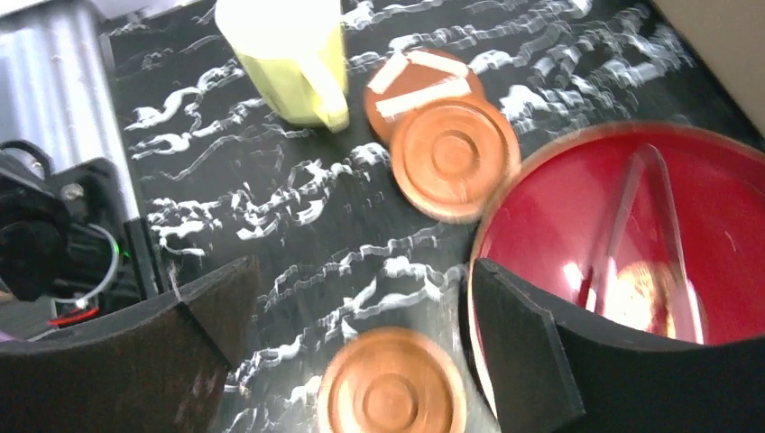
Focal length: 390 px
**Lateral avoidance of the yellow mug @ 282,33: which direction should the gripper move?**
right

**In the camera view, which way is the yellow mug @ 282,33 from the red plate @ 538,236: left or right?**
left

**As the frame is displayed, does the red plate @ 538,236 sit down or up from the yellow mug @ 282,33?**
down

